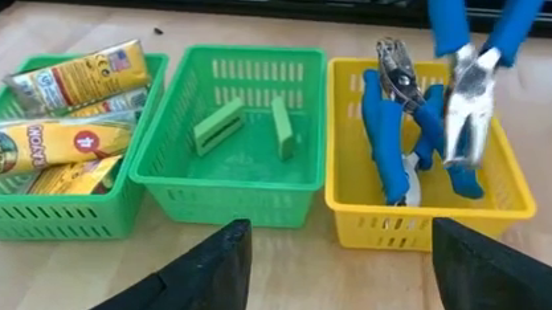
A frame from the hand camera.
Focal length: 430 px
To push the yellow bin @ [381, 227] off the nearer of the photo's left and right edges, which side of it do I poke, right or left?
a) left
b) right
a) left
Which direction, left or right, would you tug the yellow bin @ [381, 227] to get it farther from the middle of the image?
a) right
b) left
a) right
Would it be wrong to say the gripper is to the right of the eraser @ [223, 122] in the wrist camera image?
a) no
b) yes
a) no
